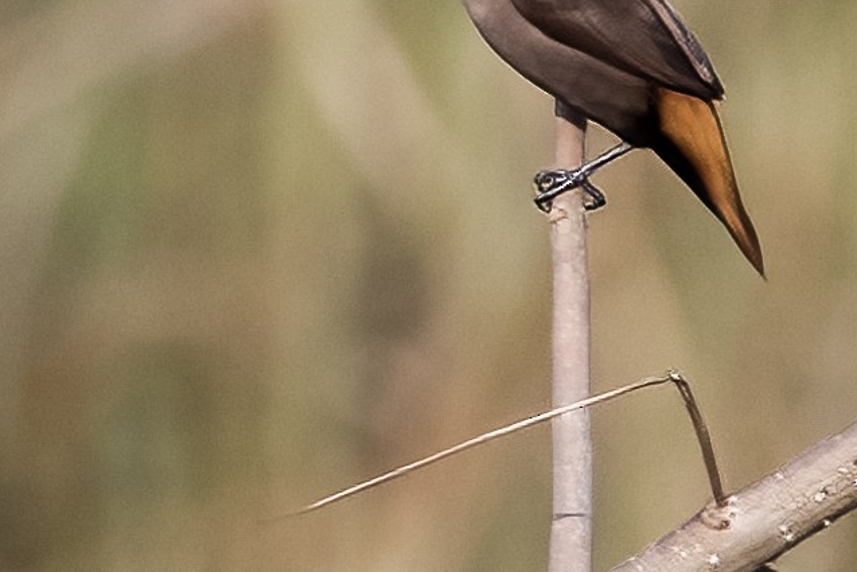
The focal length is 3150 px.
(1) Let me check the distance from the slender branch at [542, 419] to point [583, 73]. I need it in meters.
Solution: 0.095
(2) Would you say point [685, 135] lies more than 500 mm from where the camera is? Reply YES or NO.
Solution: YES
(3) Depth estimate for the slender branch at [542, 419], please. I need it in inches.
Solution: 23.9
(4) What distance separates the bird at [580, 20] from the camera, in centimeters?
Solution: 65.6
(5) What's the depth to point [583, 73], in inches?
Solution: 26.5
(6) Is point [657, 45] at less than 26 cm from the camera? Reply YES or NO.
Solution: NO
